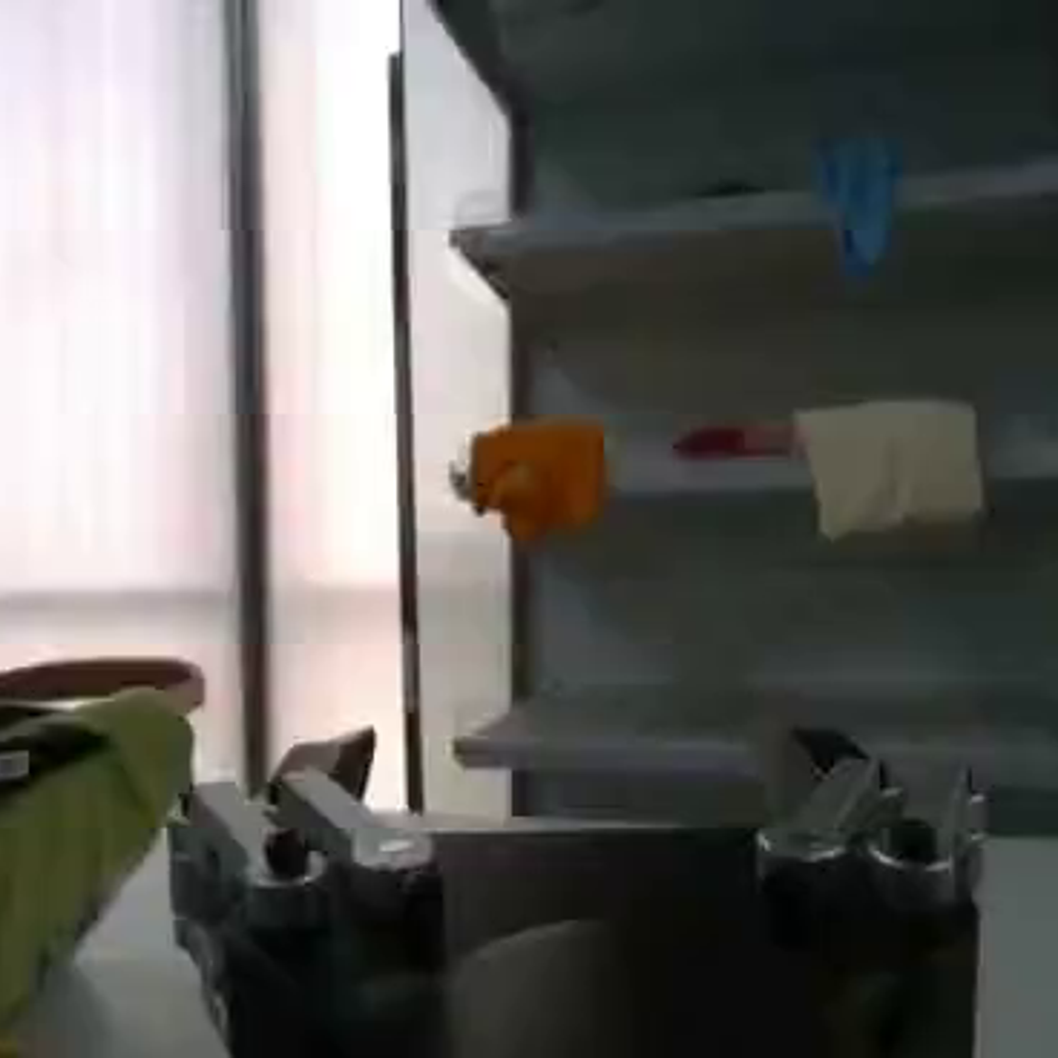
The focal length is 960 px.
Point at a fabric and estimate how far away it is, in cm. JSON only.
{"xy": [889, 449], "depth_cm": 114.7}
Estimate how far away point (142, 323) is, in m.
2.17
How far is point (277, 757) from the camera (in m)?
2.08
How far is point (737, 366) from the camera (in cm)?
158.6
